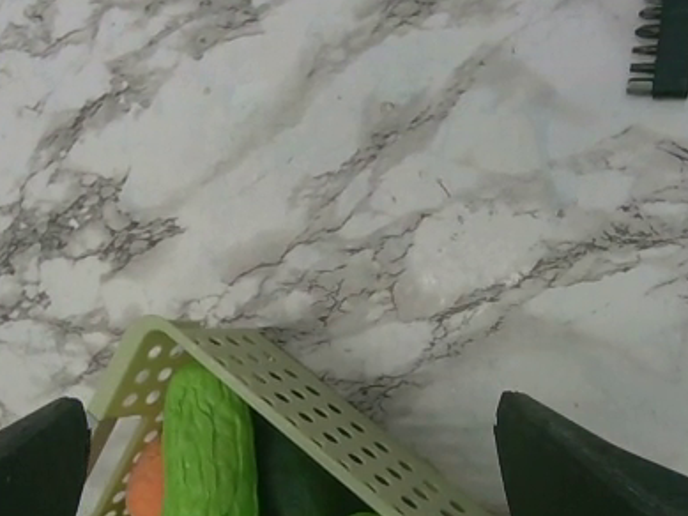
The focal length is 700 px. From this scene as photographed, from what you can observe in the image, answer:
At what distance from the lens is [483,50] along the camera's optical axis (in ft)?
1.114

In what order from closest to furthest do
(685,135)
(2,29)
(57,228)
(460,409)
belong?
(685,135) → (460,409) → (57,228) → (2,29)

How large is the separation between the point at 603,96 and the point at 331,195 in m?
0.138

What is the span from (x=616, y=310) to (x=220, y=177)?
0.224 meters

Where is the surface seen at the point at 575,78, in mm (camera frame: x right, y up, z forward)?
(103, 79, 321)

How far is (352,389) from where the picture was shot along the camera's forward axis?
361mm

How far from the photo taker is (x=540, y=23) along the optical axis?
1.078 ft

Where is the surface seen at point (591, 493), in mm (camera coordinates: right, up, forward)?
(34, -33, 95)

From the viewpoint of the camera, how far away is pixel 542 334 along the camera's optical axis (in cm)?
32.1

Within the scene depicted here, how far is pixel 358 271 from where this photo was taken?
362 millimetres

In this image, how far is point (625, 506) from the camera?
84 millimetres

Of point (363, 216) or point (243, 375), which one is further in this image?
point (363, 216)

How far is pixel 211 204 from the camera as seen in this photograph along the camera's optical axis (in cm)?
40.5

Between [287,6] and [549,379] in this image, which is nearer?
[549,379]

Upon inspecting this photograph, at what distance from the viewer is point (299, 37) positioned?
38.3 centimetres

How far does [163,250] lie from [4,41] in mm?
207

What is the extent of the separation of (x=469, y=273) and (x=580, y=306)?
0.175 ft

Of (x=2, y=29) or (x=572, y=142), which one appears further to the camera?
(x=2, y=29)

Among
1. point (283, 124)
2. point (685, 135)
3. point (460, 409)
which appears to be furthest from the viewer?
point (283, 124)

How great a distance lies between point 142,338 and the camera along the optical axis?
31.6 centimetres

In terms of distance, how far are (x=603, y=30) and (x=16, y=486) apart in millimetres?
301

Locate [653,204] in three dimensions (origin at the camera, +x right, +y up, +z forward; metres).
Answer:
(0.132, 0.023, 0.304)

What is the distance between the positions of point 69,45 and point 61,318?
18.0 centimetres
